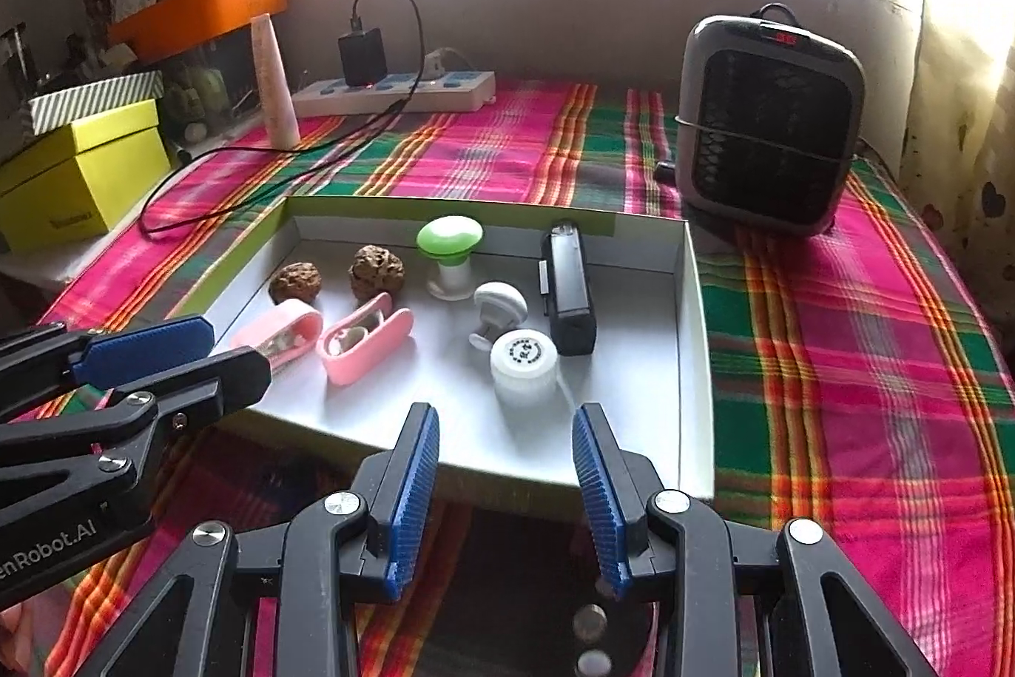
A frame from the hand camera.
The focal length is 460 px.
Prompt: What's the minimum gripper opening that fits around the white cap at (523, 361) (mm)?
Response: 26

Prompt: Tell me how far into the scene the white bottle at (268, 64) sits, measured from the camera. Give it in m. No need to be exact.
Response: 0.35

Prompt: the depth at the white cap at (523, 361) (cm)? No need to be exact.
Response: 18

